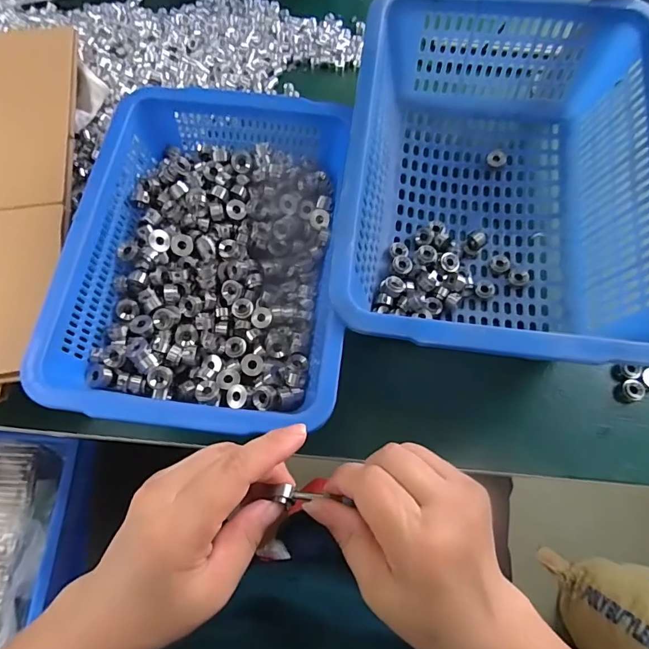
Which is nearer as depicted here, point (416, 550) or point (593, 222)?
point (416, 550)

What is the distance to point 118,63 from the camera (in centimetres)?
54.1

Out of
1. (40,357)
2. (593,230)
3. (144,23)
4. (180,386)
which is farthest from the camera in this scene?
(144,23)

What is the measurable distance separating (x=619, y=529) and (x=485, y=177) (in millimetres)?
965

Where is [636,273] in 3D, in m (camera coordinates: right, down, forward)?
(0.261, -0.042, 0.372)

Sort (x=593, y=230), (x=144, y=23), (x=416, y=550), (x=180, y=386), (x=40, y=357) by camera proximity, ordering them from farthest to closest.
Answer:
(x=144, y=23) > (x=593, y=230) > (x=180, y=386) > (x=40, y=357) > (x=416, y=550)

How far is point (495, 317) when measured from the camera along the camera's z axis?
1.464ft

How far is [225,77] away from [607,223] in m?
0.454

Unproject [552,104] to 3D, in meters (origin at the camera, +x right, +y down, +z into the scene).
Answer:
(0.255, -0.247, 0.505)

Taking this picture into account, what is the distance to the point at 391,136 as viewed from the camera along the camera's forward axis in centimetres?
51.3

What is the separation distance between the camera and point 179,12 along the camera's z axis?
1.934ft

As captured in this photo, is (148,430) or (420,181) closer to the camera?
(148,430)

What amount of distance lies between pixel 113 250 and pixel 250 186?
14.1 cm

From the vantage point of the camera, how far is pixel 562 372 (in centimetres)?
42.7

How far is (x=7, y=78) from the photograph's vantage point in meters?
0.494

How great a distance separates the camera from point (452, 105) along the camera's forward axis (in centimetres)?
51.8

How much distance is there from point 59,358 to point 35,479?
1.647 feet

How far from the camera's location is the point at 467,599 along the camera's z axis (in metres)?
0.213

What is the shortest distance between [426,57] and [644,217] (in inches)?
10.84

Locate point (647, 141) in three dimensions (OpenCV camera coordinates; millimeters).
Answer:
(282, -159, 391)

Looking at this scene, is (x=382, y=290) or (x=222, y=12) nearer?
(x=382, y=290)

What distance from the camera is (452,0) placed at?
17.34 inches

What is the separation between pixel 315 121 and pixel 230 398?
0.273 m
